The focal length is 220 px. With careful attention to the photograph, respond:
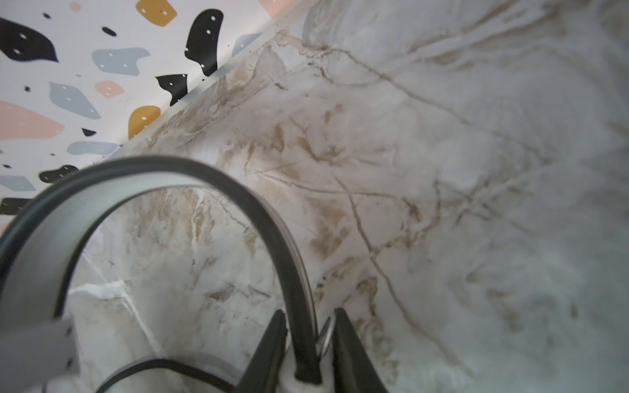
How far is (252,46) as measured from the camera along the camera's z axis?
17.6 centimetres

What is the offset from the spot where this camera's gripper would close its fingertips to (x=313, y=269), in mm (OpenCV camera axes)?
(3, -12, 28)

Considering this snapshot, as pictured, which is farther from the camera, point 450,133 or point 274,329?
point 450,133

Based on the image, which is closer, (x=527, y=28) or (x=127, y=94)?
(x=527, y=28)

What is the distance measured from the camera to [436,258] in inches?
3.91

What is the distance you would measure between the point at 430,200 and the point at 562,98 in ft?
0.202

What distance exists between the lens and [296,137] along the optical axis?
0.137m

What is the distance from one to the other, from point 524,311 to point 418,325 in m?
0.039

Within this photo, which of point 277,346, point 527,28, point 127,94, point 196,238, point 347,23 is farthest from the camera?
point 127,94

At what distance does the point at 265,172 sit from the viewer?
14.3 cm

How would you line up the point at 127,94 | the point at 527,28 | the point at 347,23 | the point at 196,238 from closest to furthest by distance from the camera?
the point at 527,28
the point at 347,23
the point at 196,238
the point at 127,94

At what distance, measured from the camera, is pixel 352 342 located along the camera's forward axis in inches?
2.87

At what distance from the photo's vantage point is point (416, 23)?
11.7cm

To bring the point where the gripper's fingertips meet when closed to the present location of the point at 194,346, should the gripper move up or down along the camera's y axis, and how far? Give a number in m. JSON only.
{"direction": "down", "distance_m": 0.045}

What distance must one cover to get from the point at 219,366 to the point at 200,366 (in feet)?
0.052

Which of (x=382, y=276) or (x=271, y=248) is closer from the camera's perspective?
(x=271, y=248)

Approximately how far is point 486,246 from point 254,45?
0.194 metres

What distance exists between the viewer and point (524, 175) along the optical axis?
91 millimetres

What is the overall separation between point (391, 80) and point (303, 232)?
3.60 inches

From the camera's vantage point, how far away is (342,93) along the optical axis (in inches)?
5.08

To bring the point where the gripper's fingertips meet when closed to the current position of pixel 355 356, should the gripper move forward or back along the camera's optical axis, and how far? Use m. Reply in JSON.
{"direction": "back", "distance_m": 0.027}

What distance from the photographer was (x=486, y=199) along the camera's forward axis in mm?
95

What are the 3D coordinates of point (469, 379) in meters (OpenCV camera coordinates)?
(0.065, 0.070, 0.089)

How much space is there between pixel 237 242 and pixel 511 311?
0.461ft

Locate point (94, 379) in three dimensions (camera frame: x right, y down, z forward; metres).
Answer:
(-0.182, 0.147, 0.186)

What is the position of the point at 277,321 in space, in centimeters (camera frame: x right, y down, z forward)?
(-1.2, 4.5, 8.4)

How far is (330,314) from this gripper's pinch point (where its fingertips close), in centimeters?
2.5
